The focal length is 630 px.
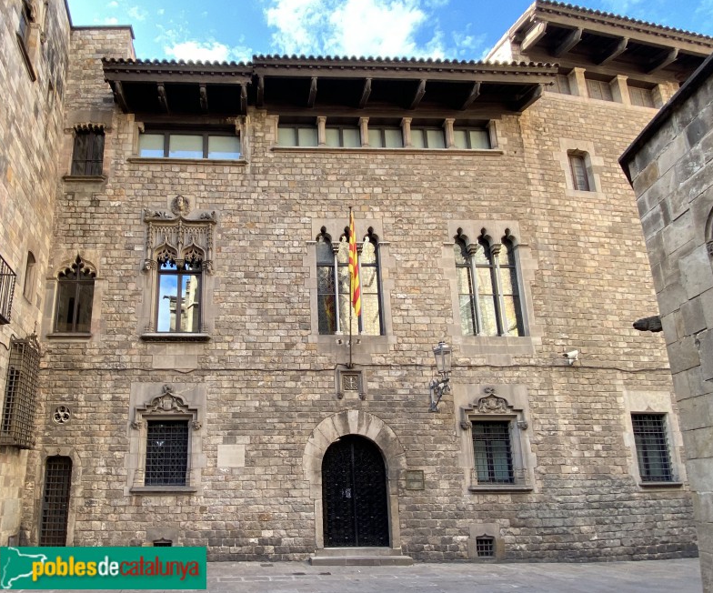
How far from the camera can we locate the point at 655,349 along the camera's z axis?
14404 mm

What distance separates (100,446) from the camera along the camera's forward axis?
12.4 metres

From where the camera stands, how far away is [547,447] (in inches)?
524

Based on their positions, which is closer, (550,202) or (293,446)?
(293,446)

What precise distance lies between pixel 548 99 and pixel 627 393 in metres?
7.58

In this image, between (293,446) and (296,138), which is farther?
(296,138)

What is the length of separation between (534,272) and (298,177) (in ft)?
19.3

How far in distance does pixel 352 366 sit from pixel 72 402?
225 inches

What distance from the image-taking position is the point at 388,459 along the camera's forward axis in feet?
42.2

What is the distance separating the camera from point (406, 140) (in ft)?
49.8

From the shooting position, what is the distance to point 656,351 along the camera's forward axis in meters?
14.4

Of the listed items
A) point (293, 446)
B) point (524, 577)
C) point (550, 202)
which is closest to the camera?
point (524, 577)

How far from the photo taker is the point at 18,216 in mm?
11808

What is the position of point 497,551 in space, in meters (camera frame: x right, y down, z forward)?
(2.82, 5.08, 12.55)

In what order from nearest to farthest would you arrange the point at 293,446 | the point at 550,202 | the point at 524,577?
the point at 524,577
the point at 293,446
the point at 550,202

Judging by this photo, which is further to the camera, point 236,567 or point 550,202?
point 550,202

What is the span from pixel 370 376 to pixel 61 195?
797cm

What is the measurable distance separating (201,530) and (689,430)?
888 centimetres

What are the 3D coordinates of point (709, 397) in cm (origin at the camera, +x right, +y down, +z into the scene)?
(384, 110, 685)

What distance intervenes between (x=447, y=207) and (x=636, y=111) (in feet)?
20.6

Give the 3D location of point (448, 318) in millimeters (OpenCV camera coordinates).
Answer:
(2040, 492, 13905)

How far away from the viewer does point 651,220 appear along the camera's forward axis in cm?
796

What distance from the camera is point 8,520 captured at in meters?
11.3
